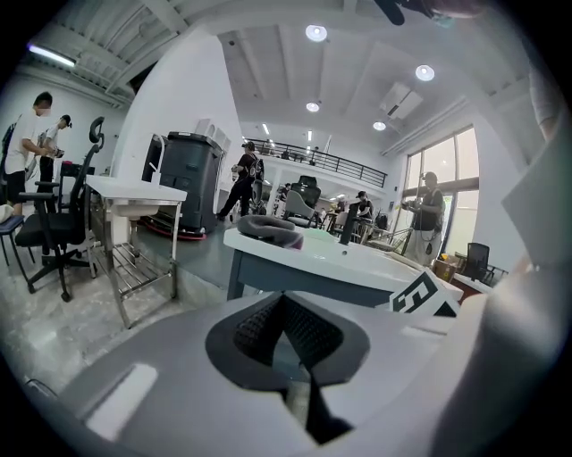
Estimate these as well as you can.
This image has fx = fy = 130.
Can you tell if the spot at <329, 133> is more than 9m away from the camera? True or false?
false
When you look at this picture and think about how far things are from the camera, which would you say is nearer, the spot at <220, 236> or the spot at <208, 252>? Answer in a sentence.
Of the spot at <208, 252> and the spot at <220, 236>, the one nearer the lens is the spot at <208, 252>.
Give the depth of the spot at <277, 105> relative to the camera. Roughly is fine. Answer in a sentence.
The z-distance from the camera to the spot at <277, 105> is 5.3m.
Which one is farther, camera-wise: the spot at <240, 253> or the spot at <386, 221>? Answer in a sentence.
Given the spot at <240, 253> and the spot at <386, 221>, the farther one from the lens is the spot at <386, 221>.
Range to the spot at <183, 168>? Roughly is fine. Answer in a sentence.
The spot at <183, 168> appears at a camera distance of 1.0m.
